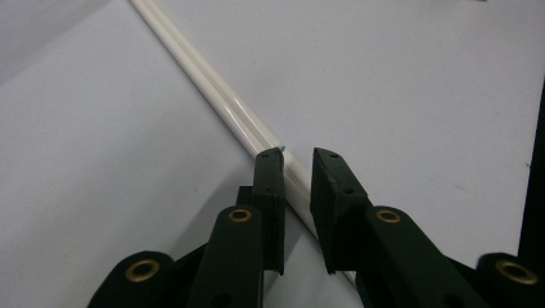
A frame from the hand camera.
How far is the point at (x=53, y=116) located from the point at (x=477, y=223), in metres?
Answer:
0.198
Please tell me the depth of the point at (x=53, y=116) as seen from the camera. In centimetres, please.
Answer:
12.1
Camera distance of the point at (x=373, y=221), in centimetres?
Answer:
6.7
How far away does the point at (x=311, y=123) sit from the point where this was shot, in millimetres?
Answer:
138
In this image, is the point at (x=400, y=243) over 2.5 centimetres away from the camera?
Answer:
Yep
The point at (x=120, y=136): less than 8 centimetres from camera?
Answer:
Nope
